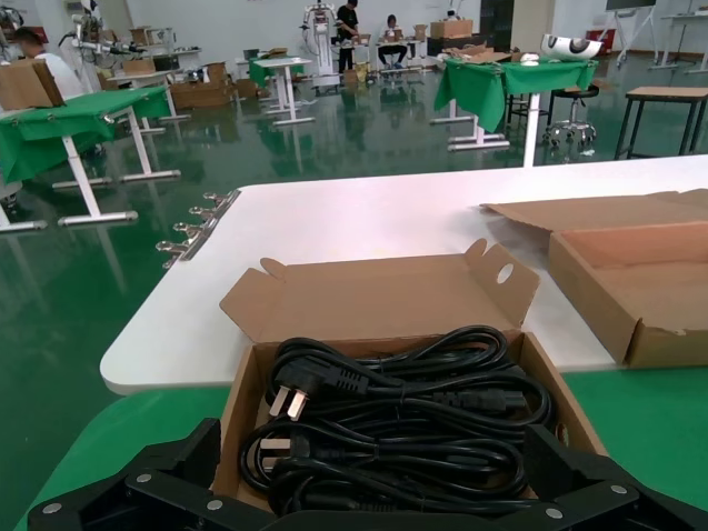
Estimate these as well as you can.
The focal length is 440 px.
estimated 3D distance, the spot at pixel (437, 266) to the spot at pixel (225, 233) (metres)	0.34
estimated 3D distance, the spot at pixel (398, 113) to the spot at pixel (301, 37) (metres)	1.99
estimated 3D distance, the spot at pixel (170, 223) to the spot at pixel (482, 66) (metres)	1.93
distant one of the spot at pixel (482, 66), the spot at pixel (301, 37)	spot at pixel (301, 37)
the spot at pixel (592, 368) depth (from camera) (metres)	0.38
the spot at pixel (225, 233) depth from viewpoint (metres)	0.68
lens-to-spot at pixel (437, 266) distance (metres)	0.52
the spot at pixel (170, 223) z distance from camera (metres)	2.54
